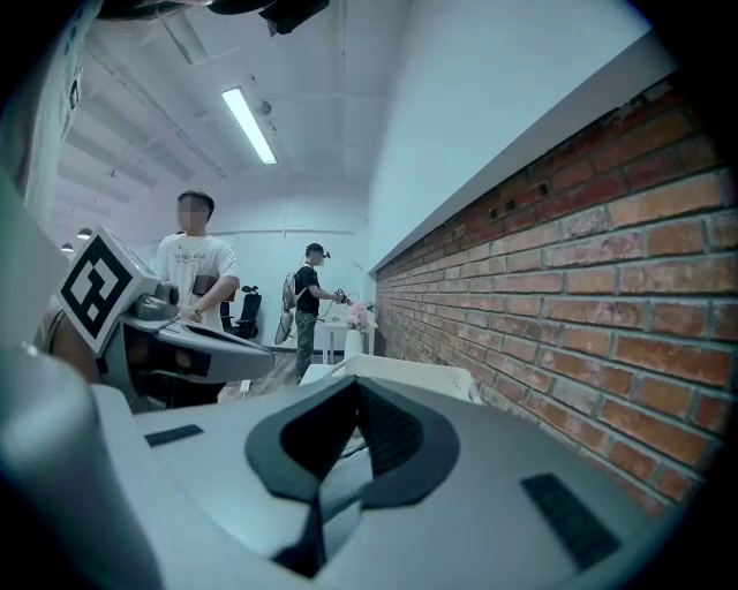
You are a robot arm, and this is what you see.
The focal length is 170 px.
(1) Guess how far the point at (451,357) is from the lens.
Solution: 68.5 centimetres
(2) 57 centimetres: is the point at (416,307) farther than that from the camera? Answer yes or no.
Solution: Yes
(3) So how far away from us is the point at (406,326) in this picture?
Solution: 129.4 centimetres
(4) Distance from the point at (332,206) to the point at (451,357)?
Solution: 294.6 centimetres
